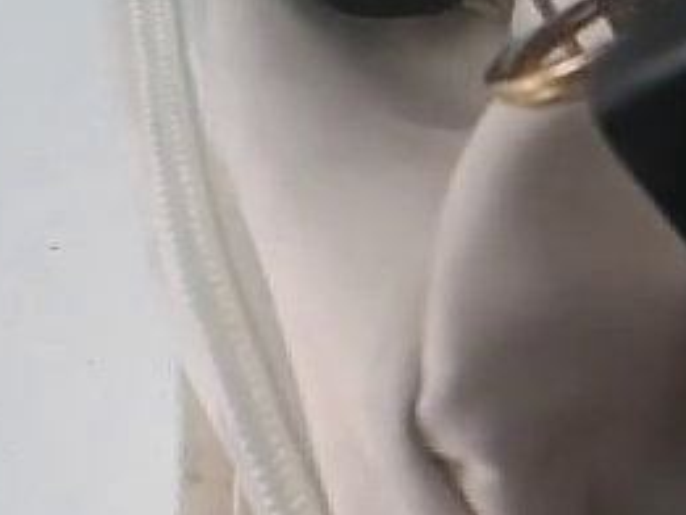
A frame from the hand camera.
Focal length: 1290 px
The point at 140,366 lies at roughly 37.8 cm from the camera.
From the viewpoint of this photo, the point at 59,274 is 41.4 cm away.
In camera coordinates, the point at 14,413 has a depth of 38.0 cm.
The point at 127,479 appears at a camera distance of 35.2 cm.
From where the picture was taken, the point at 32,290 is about 41.3 cm away.
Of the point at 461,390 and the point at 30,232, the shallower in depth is the point at 461,390.
